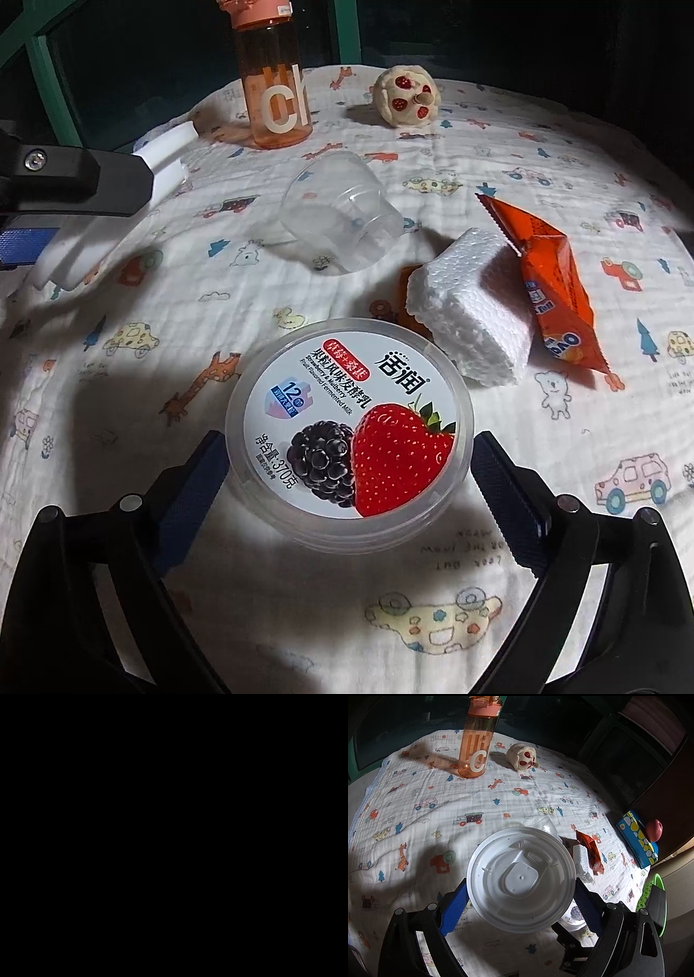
Is pixel (552,853) in excess of 20 centimetres from the lens? Write 1 for yes and 0 for no.

0

whats closer to the camera the small plush toy at (523,757) or the cloth at (424,817)
Tell me briefly.

I'd say the cloth.

is the round white plastic lid at (521,880) nearer to camera compared to pixel (480,748)
Write 1 for yes and 0 for no.

1

Distance from camera: which is greater, pixel (479,892) or pixel (551,749)? Tell me briefly.

pixel (551,749)

How far off is pixel (461,845) from whoever took this picture? Tell me briefly.

That's 19.7 centimetres.

What's the depth of pixel (504,889) in this frame? Tell me briefly.

10.8 centimetres from the camera.

At what distance from the camera does pixel (477,784) appear? Tell me briefly.

Pixel (477,784) sits about 28.1 centimetres away.

